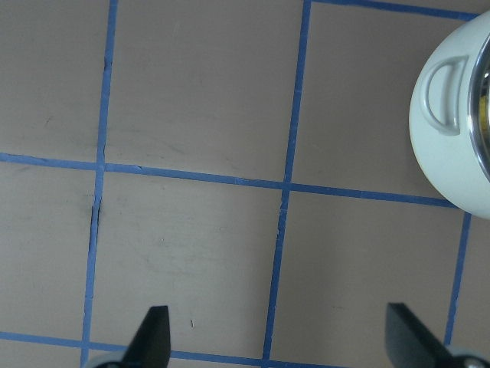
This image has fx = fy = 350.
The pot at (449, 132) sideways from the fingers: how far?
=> 17.8 cm to the right
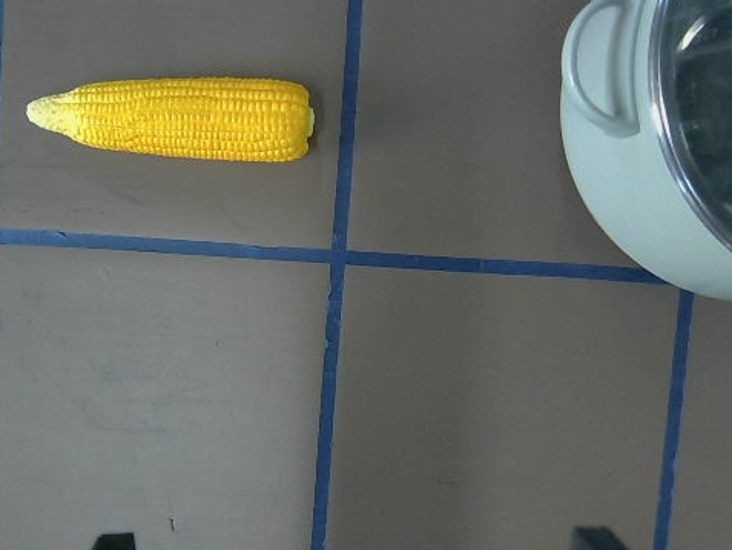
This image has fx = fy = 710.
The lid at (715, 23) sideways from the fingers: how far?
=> 24.6 cm to the right
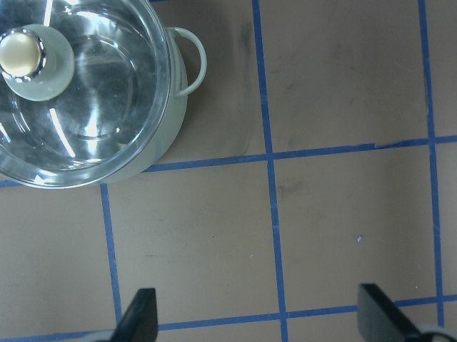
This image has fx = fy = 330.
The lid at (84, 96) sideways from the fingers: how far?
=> 18.7 cm to the left
